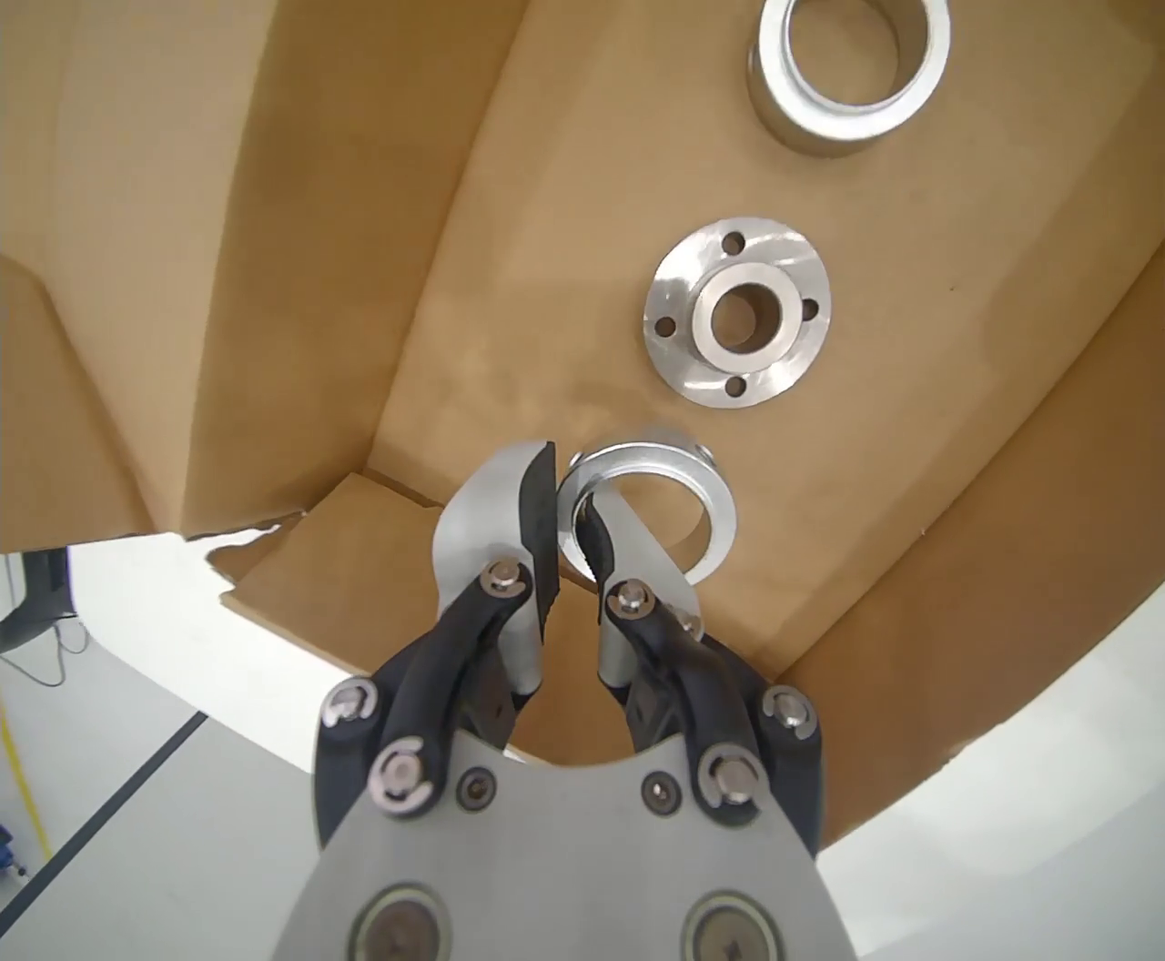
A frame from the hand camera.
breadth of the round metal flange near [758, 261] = 0.056 meters
